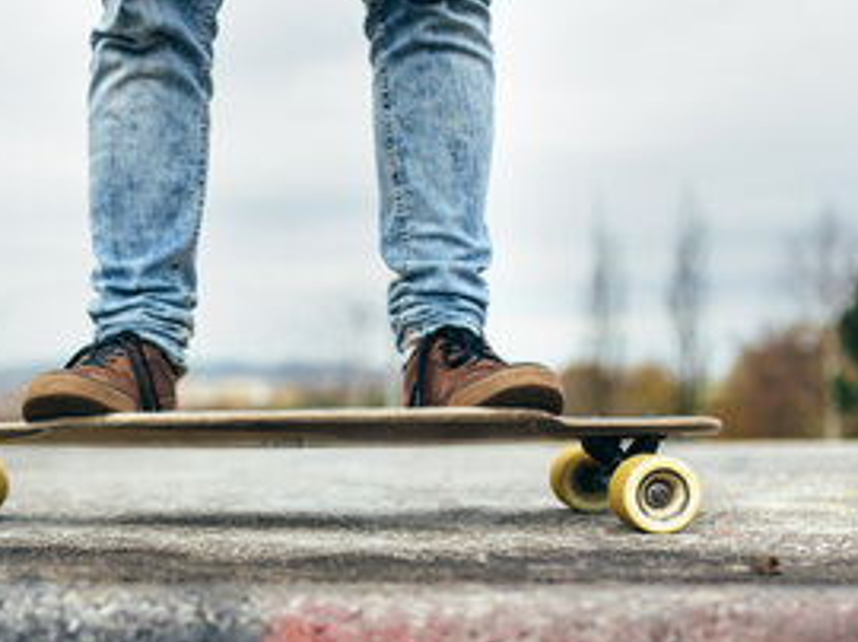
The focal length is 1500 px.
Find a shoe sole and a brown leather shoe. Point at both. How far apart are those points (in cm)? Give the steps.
Shoe sole: pixel (513, 392), depth ≈ 124.7 cm
Brown leather shoe: pixel (478, 376), depth ≈ 128.4 cm
Gap in the image plane ≈ 2.9 cm
Depth gap = 128.4 − 124.7 = 3.7 cm
Distance = √(gap in the image plane² + depth gap²) = √(2.9² + 3.7²) = 4.7 cm
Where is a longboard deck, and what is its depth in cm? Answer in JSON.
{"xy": [290, 430], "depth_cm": 131.2}
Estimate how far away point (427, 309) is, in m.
1.366
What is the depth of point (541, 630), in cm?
92.5
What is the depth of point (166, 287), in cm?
138.6
